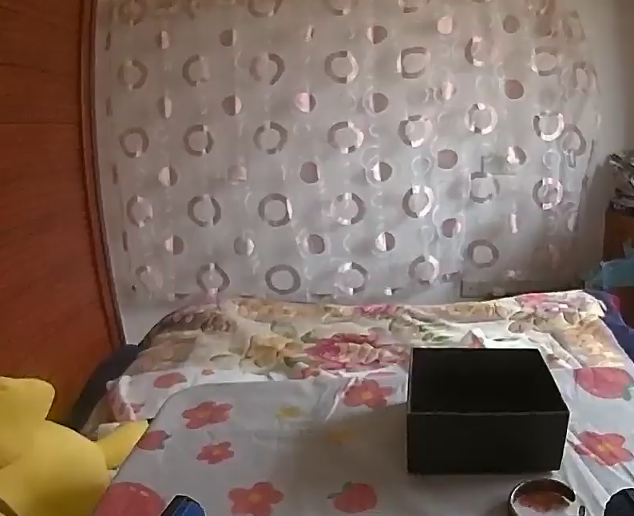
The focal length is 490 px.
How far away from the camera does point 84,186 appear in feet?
4.068

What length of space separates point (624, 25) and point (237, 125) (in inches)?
77.61

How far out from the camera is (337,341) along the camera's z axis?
134.2cm

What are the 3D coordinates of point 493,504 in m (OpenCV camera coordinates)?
(0.128, 0.181, 0.312)

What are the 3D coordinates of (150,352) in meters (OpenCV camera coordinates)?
(-0.462, 0.238, 1.277)

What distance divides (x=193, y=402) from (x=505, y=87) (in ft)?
6.818

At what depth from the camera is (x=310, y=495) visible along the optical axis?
350 millimetres

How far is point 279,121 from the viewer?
216.7cm

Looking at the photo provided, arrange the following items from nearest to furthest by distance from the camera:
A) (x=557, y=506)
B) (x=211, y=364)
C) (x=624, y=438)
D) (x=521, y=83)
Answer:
(x=557, y=506) → (x=624, y=438) → (x=211, y=364) → (x=521, y=83)

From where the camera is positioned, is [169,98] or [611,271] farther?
[169,98]

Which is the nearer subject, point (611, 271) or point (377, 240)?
point (611, 271)

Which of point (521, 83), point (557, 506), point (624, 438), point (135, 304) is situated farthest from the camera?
point (135, 304)

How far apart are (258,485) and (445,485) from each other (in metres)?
0.153

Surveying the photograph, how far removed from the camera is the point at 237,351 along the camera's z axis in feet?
4.158

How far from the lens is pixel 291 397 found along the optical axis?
0.511 m

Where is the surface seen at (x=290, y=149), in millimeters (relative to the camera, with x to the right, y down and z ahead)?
(-130, -490, 2191)

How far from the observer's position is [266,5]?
2055mm

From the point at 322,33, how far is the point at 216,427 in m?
2.007

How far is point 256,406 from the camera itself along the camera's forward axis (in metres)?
0.498

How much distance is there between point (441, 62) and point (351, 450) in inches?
80.75

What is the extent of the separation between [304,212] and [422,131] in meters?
0.645

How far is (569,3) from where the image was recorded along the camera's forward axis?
1974 millimetres

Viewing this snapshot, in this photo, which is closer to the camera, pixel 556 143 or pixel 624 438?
pixel 624 438
